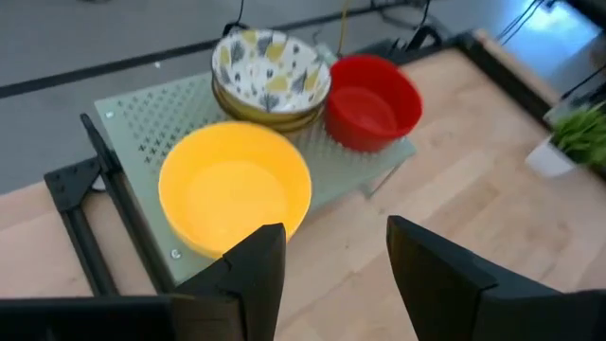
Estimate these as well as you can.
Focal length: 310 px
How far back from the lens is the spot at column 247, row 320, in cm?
6.3 cm.
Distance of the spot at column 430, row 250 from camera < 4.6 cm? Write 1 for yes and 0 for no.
0
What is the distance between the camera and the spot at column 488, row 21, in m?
2.649 m.
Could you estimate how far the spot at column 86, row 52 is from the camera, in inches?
60.9 in.
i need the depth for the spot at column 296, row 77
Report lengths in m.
0.345 m.
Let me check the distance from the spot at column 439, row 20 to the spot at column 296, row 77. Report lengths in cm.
263.5 cm.
